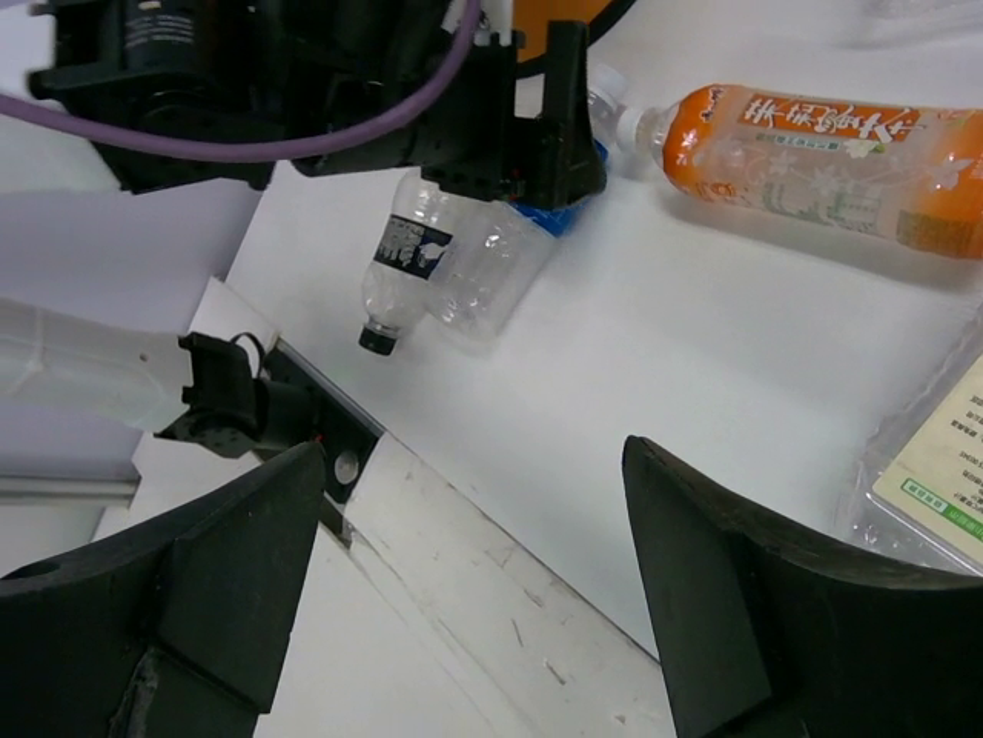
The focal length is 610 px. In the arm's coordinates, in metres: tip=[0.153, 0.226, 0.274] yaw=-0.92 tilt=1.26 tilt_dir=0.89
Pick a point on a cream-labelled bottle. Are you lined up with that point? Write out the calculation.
Cream-labelled bottle: pixel (922, 478)
Where the gripper would land, going straight down: (753, 511)
Error right in the picture ~ 0.085 m
Error up in the picture ~ 0.002 m
Picture right, in the arm's axes = (cos(yaw), sin(yaw)) = (cos(-0.92), sin(-0.92)) = (0.606, -0.796)
Picture up, in the arm's axes = (-sin(yaw), cos(yaw)) = (0.796, 0.606)
Move = error right * picture right + error up * picture up = 0.085 * (0.606, -0.796) + 0.002 * (0.796, 0.606) = (0.053, -0.066) m
Target = tip + move = (0.153, 0.226) + (0.053, -0.066) = (0.206, 0.160) m
Distance to move = sqrt(0.053**2 + (-0.066)**2) = 0.085 m
Lined up (within 0.02 m)? 0.085 >= 0.02, so no
